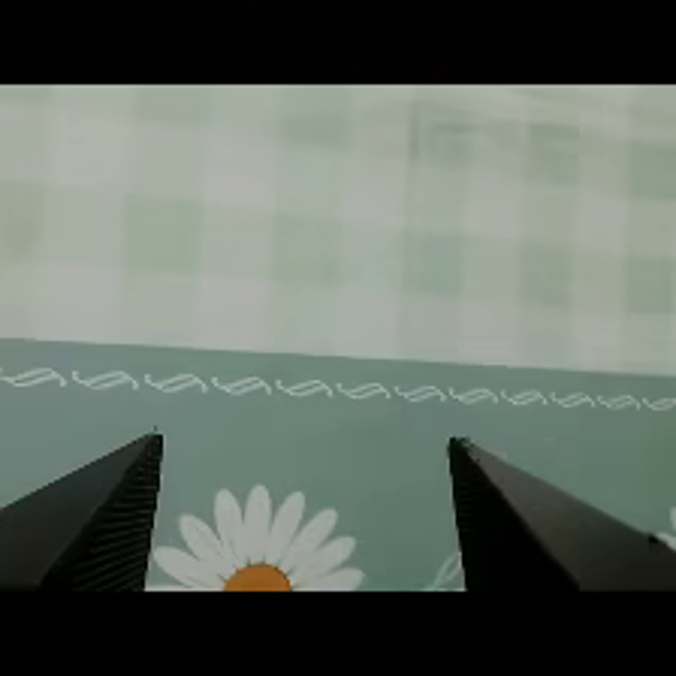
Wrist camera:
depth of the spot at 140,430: 36.3 centimeters
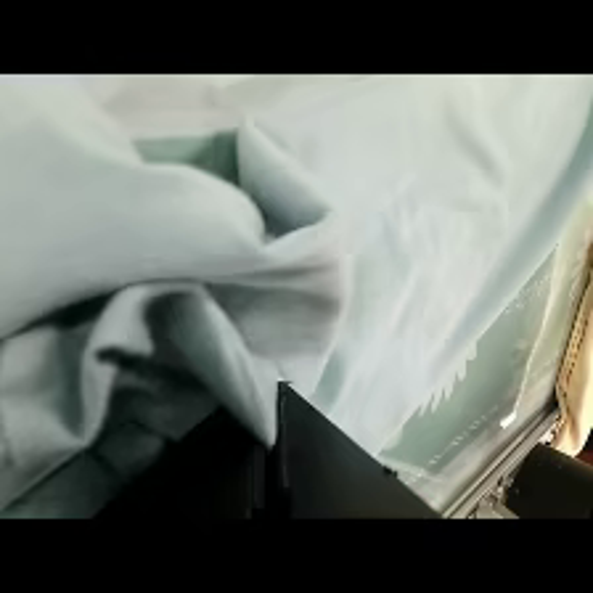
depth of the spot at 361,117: 26.5 centimeters
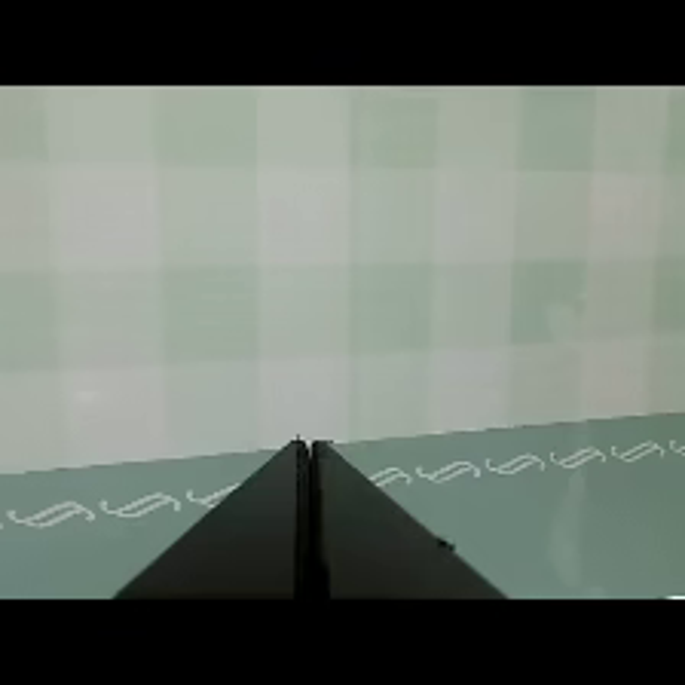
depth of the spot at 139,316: 29.0 centimeters
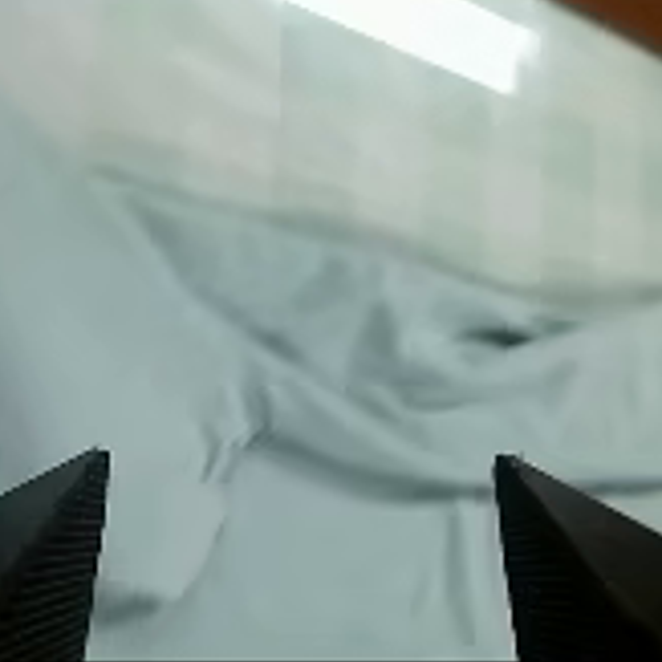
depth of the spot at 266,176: 36.9 centimeters
